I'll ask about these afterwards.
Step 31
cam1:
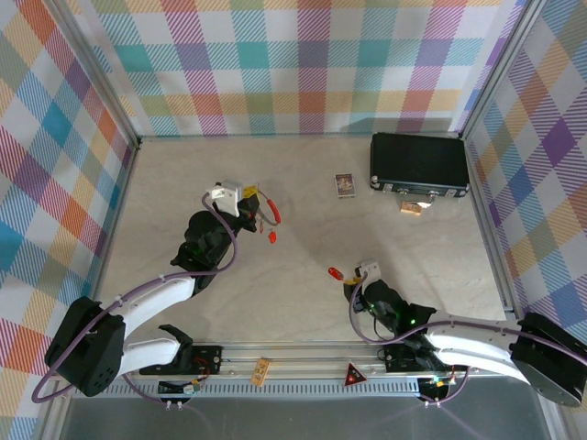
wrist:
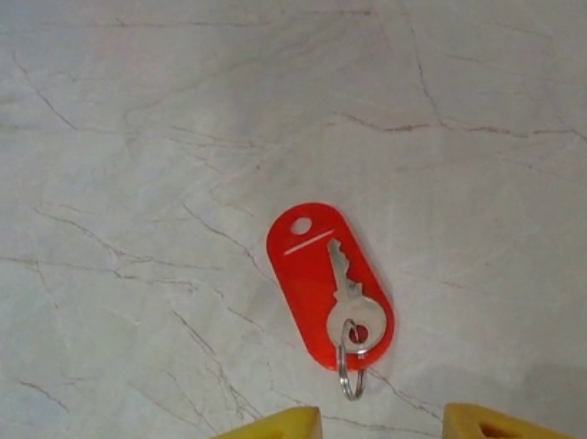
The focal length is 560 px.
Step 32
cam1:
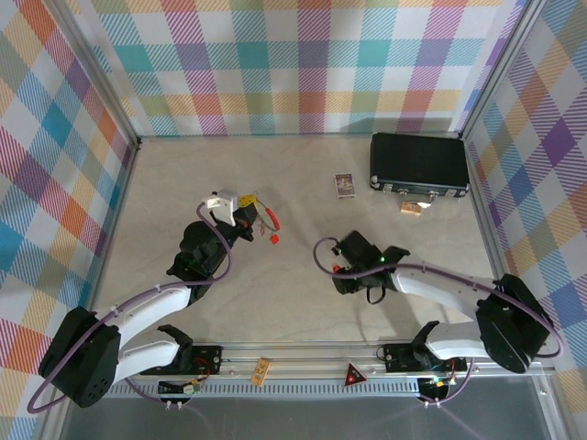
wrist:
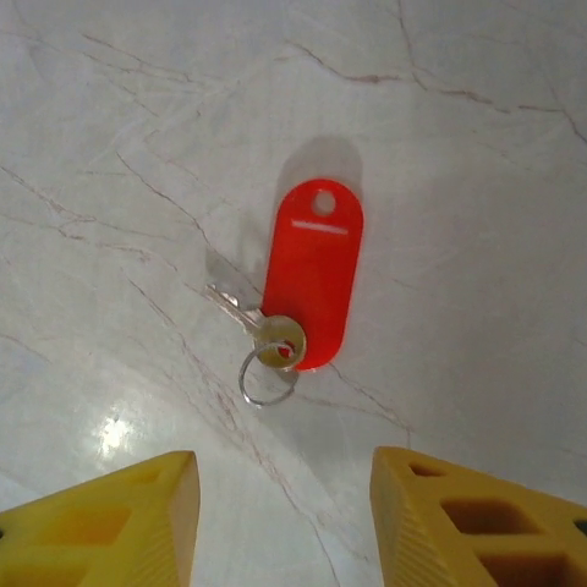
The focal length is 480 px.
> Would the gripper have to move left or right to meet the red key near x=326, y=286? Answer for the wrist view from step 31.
left
